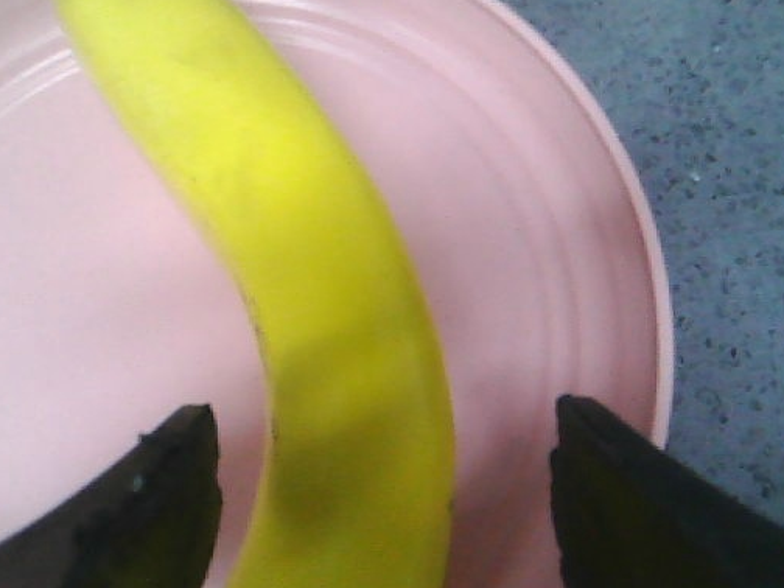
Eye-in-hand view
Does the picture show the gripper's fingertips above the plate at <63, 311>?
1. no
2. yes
1.

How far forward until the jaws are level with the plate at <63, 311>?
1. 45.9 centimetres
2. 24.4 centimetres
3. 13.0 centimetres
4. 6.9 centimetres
4.

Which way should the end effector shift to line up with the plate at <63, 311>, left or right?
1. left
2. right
1.

